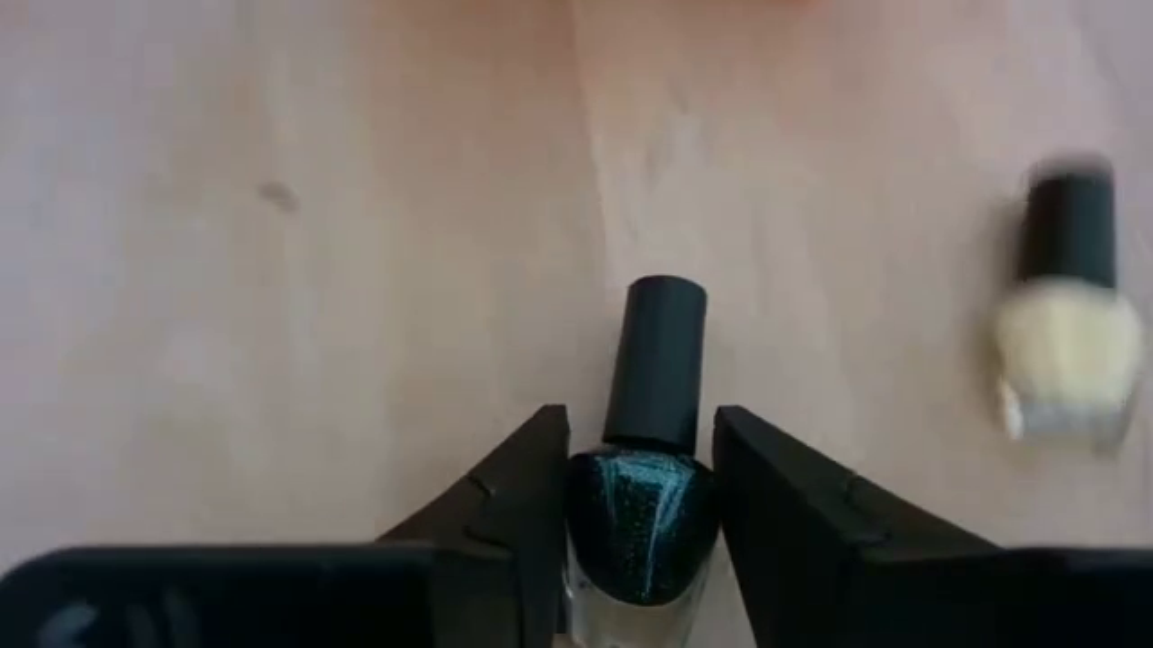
Input: Dragging the pale yellow bottle at (1063, 342) to the left in the image: away from the centre or toward the centre?
Output: toward the centre
Input: Which way, rightward or leftward in the camera's view, must the black cap at (656, 360) be slid to knock into the pale yellow bottle at (1063, 342)?
Output: rightward
